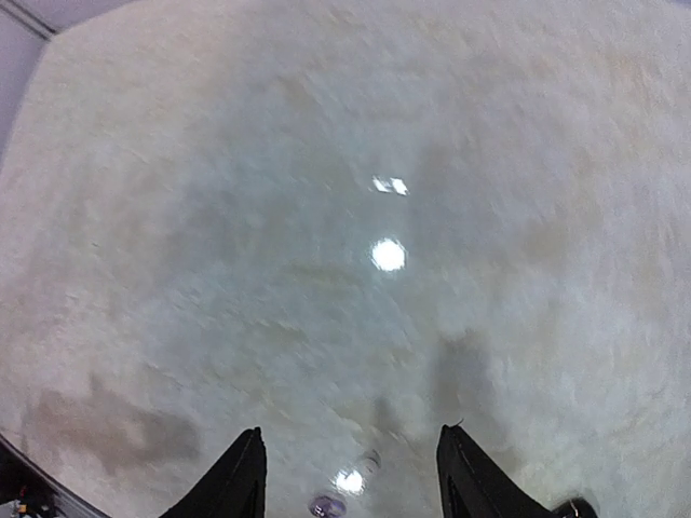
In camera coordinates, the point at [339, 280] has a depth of 11.3in.
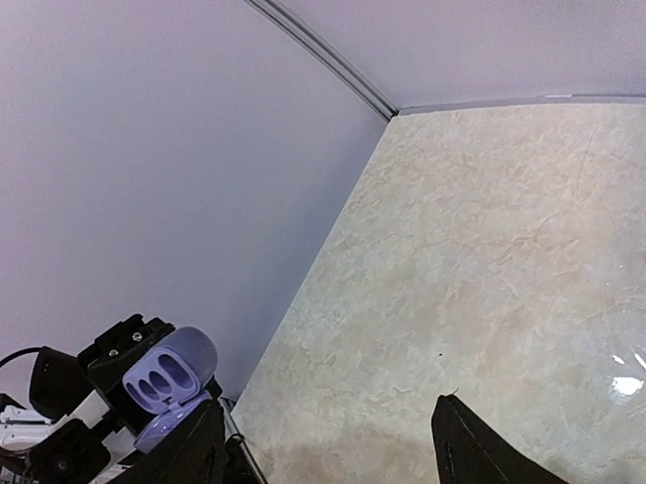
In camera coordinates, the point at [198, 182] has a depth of 22.4in.
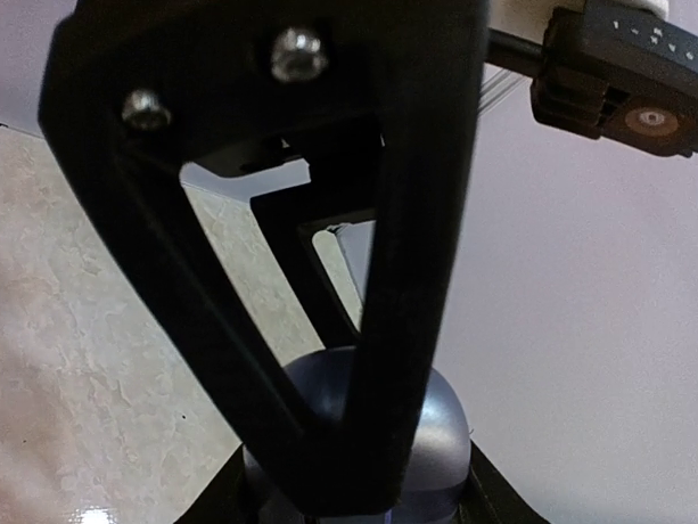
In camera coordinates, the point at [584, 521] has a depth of 15.7in.
